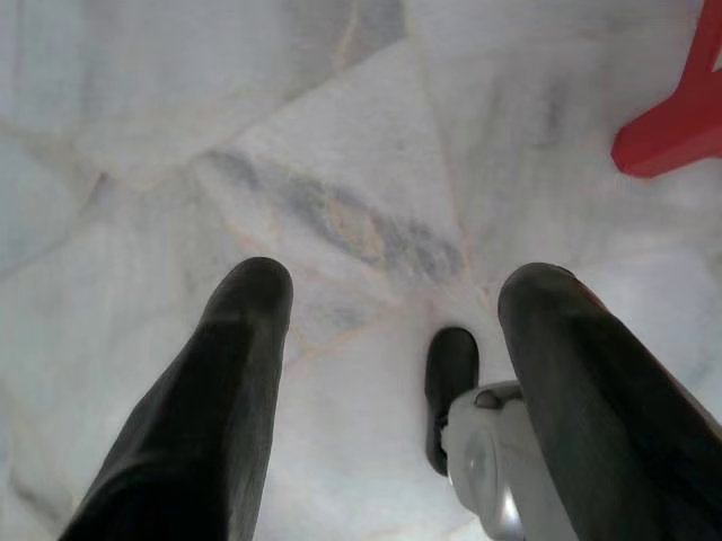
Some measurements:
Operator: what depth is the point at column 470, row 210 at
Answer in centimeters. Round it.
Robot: I'd say 64 centimeters.
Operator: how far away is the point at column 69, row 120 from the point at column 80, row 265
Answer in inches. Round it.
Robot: approx 8 inches
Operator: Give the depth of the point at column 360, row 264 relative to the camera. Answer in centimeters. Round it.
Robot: The camera is 64 centimeters from the point at column 360, row 264.
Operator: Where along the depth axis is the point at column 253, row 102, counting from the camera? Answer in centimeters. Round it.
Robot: The depth is 66 centimeters.
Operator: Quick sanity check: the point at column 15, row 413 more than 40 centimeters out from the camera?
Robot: yes
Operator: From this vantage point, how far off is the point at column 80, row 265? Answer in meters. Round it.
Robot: About 0.66 meters.
